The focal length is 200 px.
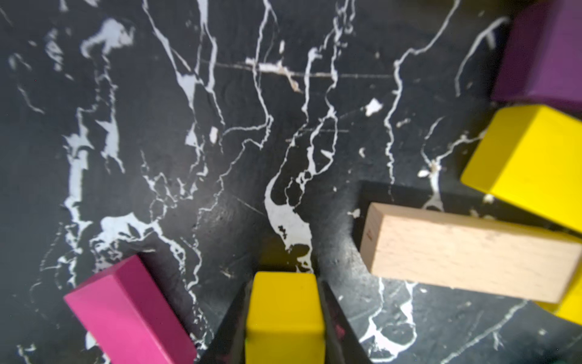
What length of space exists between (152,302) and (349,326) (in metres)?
0.089

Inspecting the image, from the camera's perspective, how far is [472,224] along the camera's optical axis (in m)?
0.080

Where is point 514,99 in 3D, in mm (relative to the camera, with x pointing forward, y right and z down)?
(72, 81, -26)

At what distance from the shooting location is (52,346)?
0.373 ft

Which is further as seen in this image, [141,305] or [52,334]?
[52,334]

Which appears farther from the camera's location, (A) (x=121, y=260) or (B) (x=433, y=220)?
(A) (x=121, y=260)

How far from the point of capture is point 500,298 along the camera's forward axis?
96 mm

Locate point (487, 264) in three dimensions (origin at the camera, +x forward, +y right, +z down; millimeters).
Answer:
(79, 79, 32)

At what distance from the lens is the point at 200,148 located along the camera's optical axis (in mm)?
88

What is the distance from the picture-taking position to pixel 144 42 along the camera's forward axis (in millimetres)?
80

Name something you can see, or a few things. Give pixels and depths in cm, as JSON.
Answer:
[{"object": "small yellow block", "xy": [285, 318], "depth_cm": 7.3}, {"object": "magenta block", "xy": [132, 311], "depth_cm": 8.9}, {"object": "tan block", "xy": [466, 252], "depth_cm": 7.8}]

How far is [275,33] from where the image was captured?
77 millimetres

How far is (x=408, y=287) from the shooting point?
0.096 meters

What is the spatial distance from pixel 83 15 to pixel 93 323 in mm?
122

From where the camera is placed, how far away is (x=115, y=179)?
9.2 centimetres

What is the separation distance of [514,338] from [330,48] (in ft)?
0.510

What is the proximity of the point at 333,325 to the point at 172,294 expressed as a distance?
81mm
